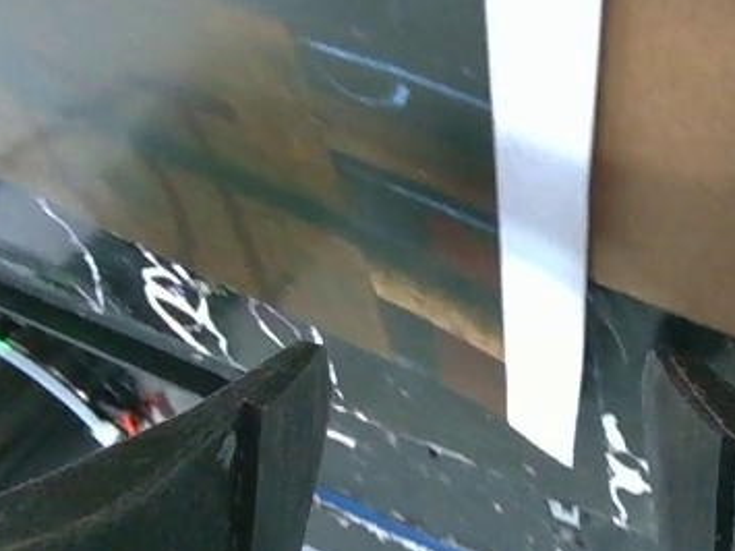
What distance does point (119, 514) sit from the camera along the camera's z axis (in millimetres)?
82

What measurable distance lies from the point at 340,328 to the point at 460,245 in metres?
0.06

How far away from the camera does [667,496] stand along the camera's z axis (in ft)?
0.40

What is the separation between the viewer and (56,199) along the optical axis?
0.25 meters

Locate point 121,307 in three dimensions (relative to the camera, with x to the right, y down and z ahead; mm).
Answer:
(-72, 9, 286)

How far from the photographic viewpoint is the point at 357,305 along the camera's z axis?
0.628 feet

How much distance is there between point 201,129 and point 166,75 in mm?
12

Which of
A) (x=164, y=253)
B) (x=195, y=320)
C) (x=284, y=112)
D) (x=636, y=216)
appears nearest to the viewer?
(x=636, y=216)

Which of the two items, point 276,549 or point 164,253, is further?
point 164,253

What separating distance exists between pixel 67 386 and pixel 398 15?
9.88 inches

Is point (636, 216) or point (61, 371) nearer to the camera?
point (636, 216)

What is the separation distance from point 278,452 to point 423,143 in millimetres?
50

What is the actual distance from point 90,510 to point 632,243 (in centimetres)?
7.9

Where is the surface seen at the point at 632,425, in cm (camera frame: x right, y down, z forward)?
(5.0, 2.8, 16.4)

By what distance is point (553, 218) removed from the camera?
0.433 feet

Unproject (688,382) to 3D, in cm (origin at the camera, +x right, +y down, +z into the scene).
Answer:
(4.3, 1.4, 11.5)

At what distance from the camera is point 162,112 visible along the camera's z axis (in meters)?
0.18

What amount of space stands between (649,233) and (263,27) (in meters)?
0.07

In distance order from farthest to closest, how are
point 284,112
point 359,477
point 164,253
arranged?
1. point 359,477
2. point 164,253
3. point 284,112

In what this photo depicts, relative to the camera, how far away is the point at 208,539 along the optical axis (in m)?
0.10

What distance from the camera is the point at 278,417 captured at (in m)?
0.12

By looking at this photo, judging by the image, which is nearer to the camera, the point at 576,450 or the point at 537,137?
the point at 537,137

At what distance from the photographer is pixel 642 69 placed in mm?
103
